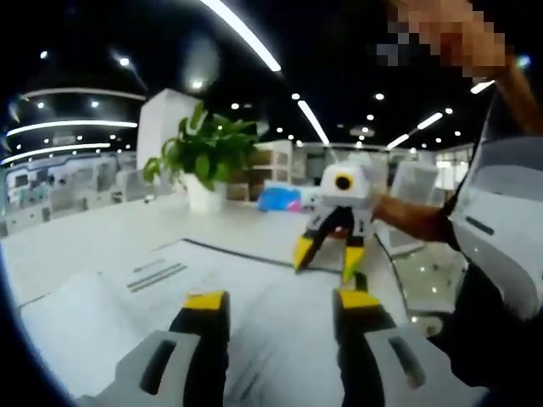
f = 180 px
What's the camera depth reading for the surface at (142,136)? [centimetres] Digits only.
262.0
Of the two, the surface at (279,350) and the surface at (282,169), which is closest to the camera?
surface at (279,350)
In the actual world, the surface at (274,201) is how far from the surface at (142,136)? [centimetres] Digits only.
364.6
